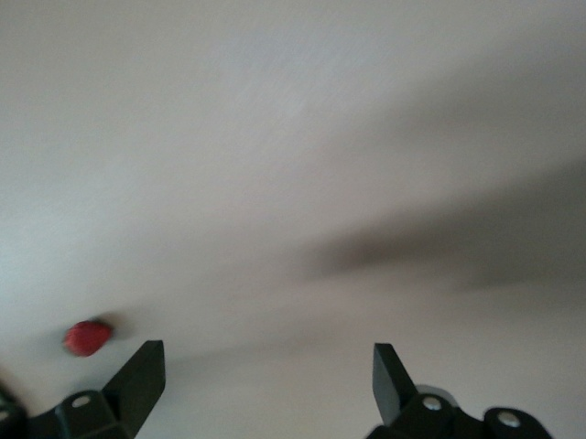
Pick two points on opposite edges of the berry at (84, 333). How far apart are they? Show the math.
Actual size ≈ 3.1 cm
Opposite edges: (76, 325), (99, 348)
Apparent size = √((99 - 76)² + (348 - 325)²) = 33 px
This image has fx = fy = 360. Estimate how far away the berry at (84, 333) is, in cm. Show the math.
Distance = focal length · actual size / apparent size = 360 · 3.1 / 33 = 33.8 cm
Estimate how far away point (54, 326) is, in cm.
36.0
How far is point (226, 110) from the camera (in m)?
0.228
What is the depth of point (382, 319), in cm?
24.6
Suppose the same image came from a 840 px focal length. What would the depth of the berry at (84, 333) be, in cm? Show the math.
Distance = focal length · actual size / apparent size = 840 · 3.1 / 33 = 78.9 cm
